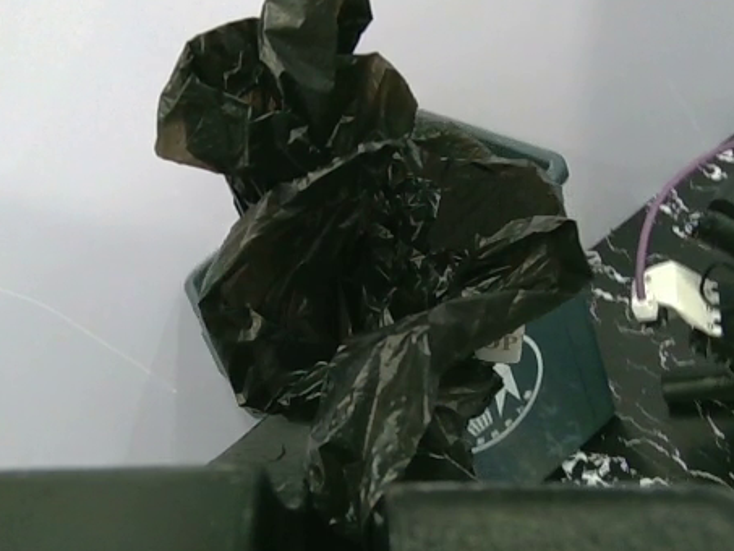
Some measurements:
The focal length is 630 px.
- trash bag pixel: (355,263)
- lens-to-pixel (517,46) distance: 29 inches
- pixel (610,247) or pixel (464,373) farther away: pixel (610,247)
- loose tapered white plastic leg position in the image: not in this picture
